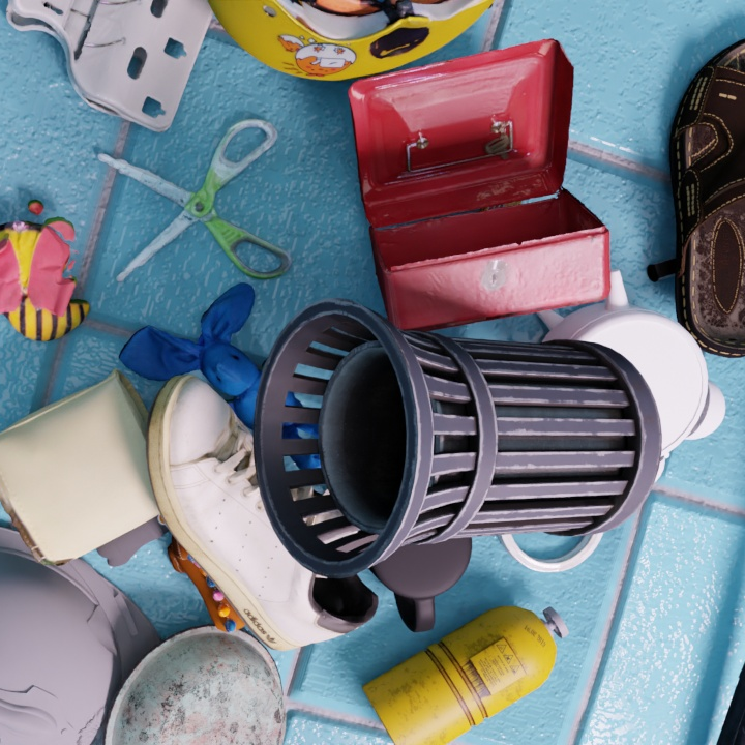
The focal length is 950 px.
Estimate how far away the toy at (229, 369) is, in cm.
72.4
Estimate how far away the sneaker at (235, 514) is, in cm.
67.0
